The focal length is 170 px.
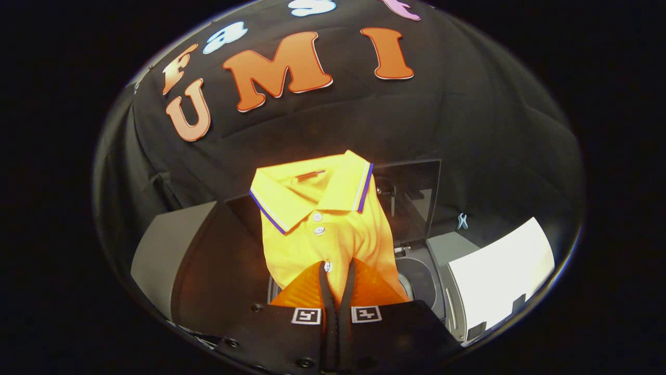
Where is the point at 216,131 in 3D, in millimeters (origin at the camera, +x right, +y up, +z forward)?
(-515, 285, 525)

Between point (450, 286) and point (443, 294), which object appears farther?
point (450, 286)

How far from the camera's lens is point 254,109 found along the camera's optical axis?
497mm

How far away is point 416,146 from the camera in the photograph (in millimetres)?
638

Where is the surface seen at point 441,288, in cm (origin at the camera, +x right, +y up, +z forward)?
(23.8, -25.9, 25.9)

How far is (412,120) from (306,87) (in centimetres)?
42.7

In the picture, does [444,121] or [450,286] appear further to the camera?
[444,121]

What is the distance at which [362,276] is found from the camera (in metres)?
0.10

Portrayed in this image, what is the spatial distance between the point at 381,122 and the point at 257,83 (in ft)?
1.63

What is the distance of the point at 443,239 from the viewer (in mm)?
1005

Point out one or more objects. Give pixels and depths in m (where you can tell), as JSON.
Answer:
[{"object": "yellow polo shirt", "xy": [317, 234]}, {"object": "white sheet", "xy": [500, 270]}, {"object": "grey slanted panel", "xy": [171, 249]}, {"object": "small pale blue clip", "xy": [462, 221], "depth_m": 0.914}, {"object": "washing machine", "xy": [443, 260], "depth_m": 0.847}, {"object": "collar", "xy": [312, 189]}]

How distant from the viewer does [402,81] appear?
0.46 meters

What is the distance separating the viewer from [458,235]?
99.2 centimetres

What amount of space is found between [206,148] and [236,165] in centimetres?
19.3

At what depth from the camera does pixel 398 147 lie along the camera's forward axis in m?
0.64

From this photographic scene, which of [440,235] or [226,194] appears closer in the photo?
[226,194]

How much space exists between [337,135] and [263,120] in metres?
0.29

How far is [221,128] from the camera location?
521 millimetres
